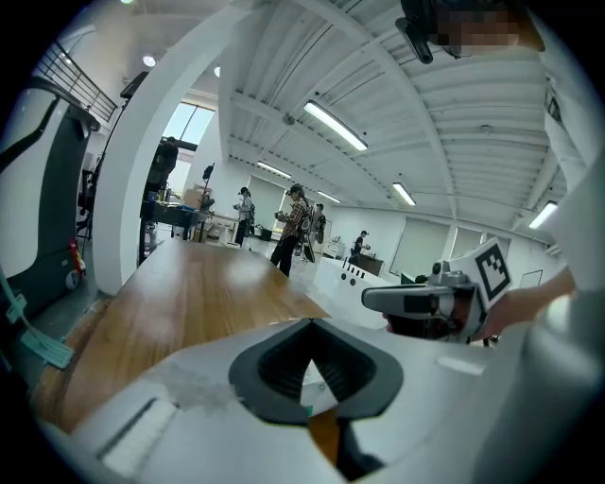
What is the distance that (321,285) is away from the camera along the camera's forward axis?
2564mm

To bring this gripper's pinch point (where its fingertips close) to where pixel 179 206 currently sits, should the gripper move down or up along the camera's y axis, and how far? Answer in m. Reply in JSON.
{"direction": "up", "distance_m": 0.408}

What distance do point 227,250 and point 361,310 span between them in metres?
1.887

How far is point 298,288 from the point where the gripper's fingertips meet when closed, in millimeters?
504

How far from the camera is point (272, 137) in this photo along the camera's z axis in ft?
9.315

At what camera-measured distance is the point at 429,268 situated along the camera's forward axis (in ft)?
11.170

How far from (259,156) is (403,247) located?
17.149 feet

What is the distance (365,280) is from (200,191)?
232.57 inches

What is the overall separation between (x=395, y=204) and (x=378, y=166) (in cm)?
170.0

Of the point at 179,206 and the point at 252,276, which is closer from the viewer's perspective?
the point at 252,276

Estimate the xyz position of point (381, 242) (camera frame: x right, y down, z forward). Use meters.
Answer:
(2.546, -0.076, 4.505)

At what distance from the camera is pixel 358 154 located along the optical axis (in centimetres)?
262.7

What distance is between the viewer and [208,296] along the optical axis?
1.126 feet

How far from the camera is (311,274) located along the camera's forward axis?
3.253 meters

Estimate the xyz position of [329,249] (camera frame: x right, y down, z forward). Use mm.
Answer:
(854, 161, 5159)

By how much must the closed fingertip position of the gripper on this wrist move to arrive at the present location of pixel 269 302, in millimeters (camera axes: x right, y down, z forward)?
(-123, 130, 321)

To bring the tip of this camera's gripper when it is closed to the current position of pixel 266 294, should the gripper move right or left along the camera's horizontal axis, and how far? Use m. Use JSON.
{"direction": "left", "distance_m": 0.145}

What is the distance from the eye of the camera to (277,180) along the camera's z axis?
206.51 inches

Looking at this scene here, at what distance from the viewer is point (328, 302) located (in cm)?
218.8

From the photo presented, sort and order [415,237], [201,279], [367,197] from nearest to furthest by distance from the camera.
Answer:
[201,279] < [415,237] < [367,197]

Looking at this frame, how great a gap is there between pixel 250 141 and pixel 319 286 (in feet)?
13.413

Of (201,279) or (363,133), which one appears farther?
(363,133)

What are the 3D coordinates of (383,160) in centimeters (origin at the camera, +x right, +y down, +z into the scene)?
(158.6, -173.9, 247.7)

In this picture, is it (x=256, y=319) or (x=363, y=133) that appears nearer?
(x=256, y=319)

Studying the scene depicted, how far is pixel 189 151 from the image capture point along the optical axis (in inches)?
156.22

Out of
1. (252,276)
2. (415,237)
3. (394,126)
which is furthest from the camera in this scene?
(415,237)

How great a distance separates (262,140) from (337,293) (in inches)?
156.35
